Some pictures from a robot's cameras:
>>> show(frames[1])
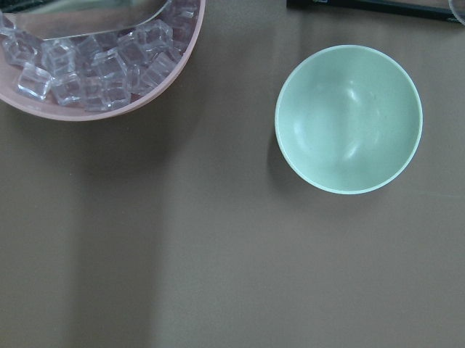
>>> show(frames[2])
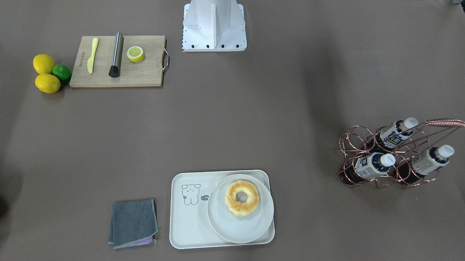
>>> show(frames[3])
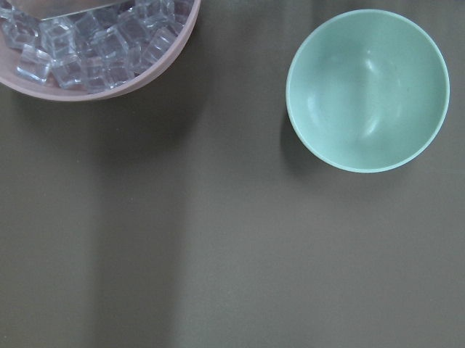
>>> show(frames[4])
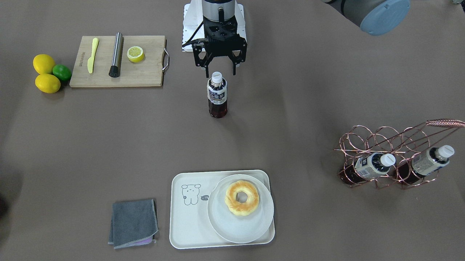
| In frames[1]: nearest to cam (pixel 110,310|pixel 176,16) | Pixel 176,16. |
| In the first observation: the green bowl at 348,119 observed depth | 354 mm. |
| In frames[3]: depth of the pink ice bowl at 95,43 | 280 mm. |
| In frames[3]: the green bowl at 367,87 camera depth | 328 mm. |
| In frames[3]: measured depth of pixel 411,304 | 342 mm. |
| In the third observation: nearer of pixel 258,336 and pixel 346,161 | Pixel 346,161. |
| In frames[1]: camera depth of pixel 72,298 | 353 mm. |
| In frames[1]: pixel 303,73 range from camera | 312 mm. |
